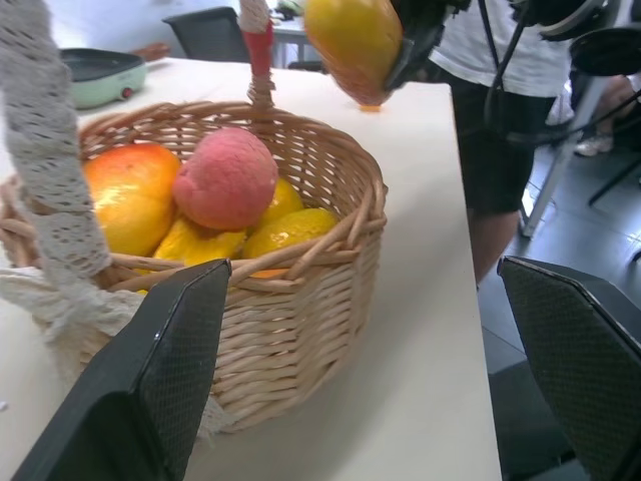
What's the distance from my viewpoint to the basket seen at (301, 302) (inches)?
Approx. 5.9 inches
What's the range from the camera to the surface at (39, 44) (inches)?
Approx. 3.4 inches
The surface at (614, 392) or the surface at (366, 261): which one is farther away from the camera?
The surface at (366, 261)
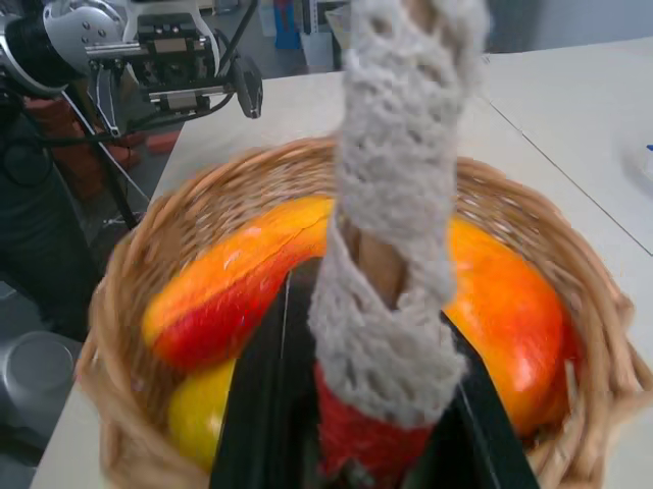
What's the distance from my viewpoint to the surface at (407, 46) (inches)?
Approx. 2.0 inches
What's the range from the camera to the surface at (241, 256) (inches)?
Approx. 5.8 inches
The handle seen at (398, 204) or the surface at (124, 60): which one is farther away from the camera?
The surface at (124, 60)
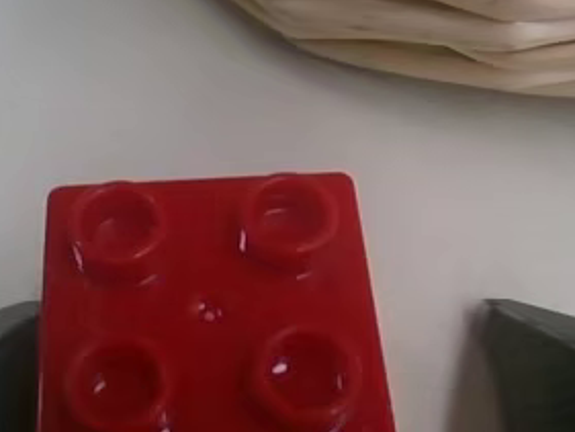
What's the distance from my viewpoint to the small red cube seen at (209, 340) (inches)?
Approx. 3.0 inches
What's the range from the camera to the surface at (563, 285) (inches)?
Approx. 4.2 inches
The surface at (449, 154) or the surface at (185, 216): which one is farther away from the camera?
The surface at (449, 154)
